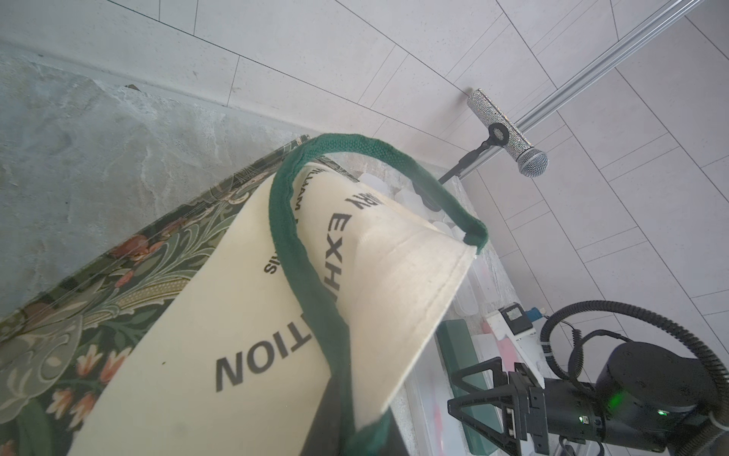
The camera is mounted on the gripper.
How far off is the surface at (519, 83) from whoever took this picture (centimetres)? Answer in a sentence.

The camera is 62.3 centimetres from the surface at (519, 83).

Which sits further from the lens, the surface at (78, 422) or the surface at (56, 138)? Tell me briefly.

Farther: the surface at (56, 138)

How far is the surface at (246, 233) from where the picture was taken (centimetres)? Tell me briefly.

Around 14.6 centimetres.

